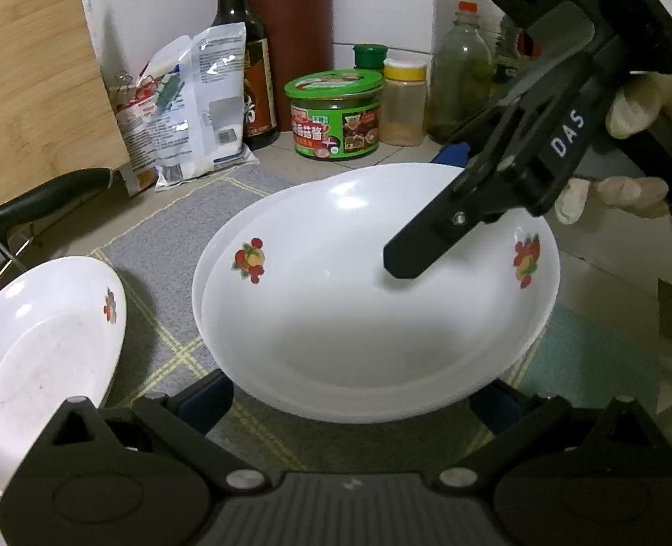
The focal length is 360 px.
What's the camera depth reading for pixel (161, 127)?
Looks like 31.0 centimeters.

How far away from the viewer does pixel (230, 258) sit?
Pixel (230, 258) sits about 19.2 centimeters away.

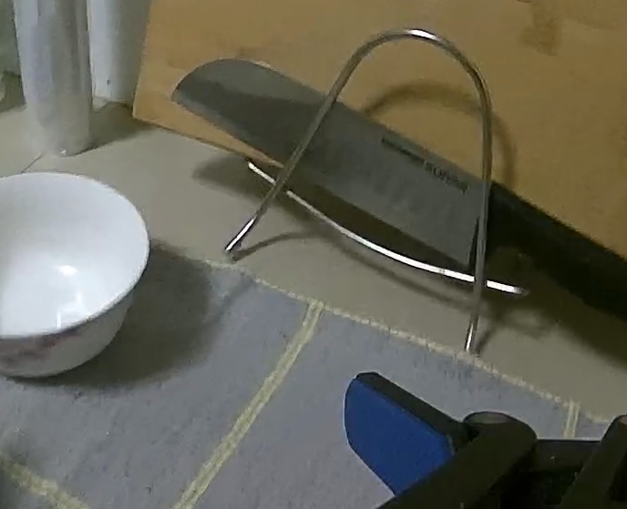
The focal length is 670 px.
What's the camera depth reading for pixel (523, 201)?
Looks like 30.5 centimeters.

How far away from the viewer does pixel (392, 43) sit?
Pixel (392, 43) sits about 31.3 centimeters away.

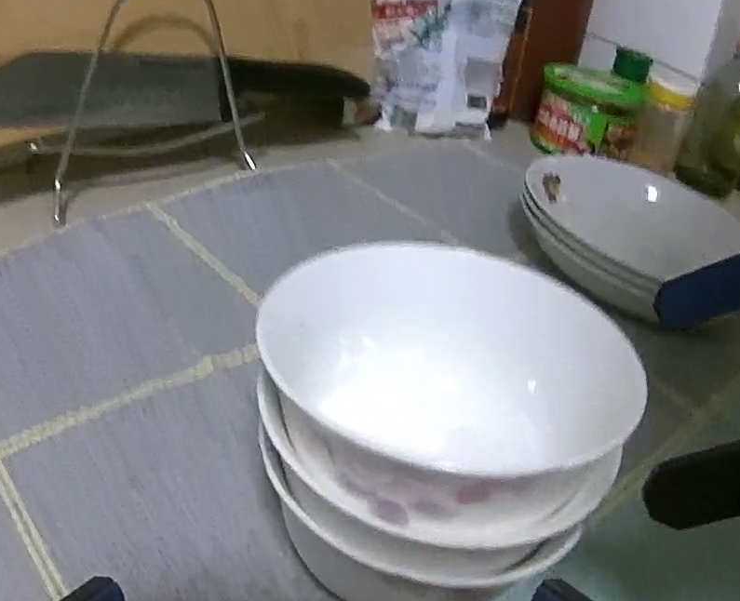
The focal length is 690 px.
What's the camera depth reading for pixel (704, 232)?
Looks like 46.3 centimeters.

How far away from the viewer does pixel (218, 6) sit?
Pixel (218, 6) sits about 44.0 centimeters away.

